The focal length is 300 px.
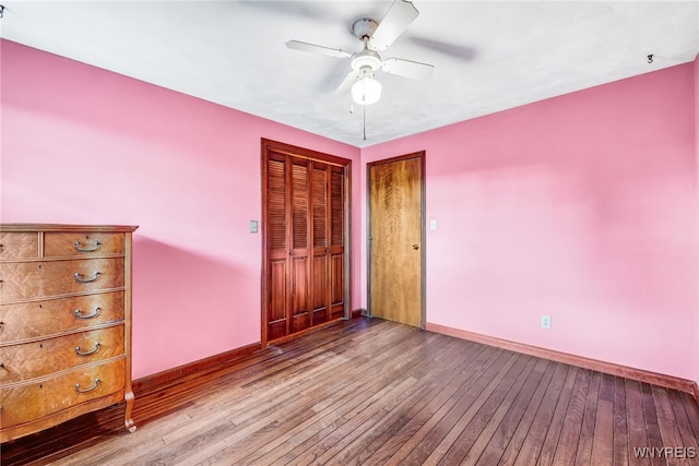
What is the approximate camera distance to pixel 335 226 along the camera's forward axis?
12.8 ft

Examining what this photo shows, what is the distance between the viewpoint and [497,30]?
1771 mm

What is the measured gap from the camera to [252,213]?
2.99 m

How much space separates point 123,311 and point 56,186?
0.99m

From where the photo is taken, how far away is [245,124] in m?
2.93

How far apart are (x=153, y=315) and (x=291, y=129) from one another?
2.27 meters

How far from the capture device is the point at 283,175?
10.8 ft

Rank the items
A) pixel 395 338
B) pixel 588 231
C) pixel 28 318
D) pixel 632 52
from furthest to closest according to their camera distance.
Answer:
1. pixel 395 338
2. pixel 588 231
3. pixel 632 52
4. pixel 28 318

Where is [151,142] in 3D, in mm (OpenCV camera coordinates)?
(-1573, -720, 2342)

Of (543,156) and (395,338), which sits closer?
(543,156)

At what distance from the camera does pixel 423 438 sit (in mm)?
1730

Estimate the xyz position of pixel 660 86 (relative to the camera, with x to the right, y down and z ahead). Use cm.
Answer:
(236, -111, 224)

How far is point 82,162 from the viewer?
2.05m

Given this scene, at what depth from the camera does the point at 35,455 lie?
1.61 meters

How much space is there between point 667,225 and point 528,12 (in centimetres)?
192

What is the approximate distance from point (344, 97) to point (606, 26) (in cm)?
181

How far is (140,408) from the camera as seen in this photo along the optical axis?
202 cm

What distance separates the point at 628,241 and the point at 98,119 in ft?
13.6

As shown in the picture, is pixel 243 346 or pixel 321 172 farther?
pixel 321 172

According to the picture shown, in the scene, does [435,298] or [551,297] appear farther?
[435,298]

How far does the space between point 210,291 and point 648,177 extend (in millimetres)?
3730

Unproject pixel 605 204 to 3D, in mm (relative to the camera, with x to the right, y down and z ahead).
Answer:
(2123, -235, 2445)

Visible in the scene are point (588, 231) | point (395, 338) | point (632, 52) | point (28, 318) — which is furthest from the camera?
point (395, 338)
